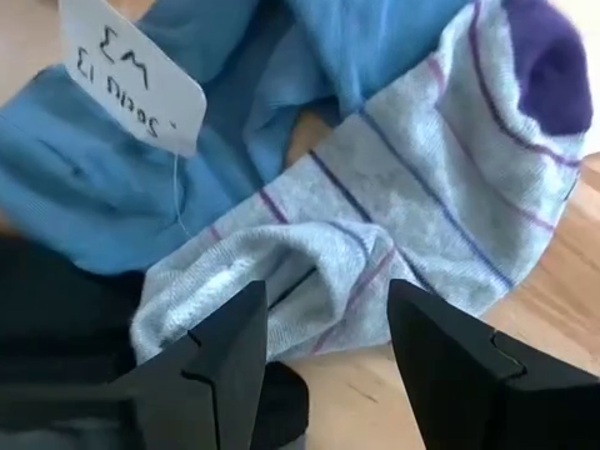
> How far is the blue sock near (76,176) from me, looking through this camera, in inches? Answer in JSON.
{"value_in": 5.1}
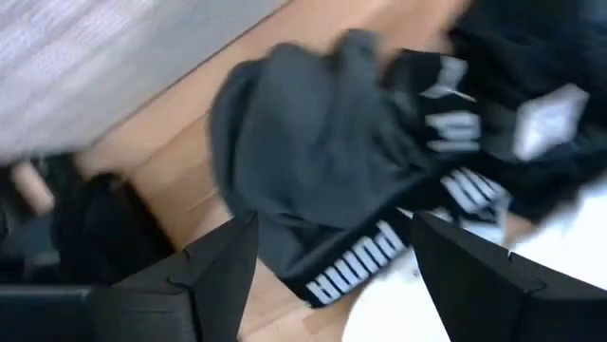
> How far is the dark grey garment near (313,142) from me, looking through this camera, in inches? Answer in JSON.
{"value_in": 7.8}
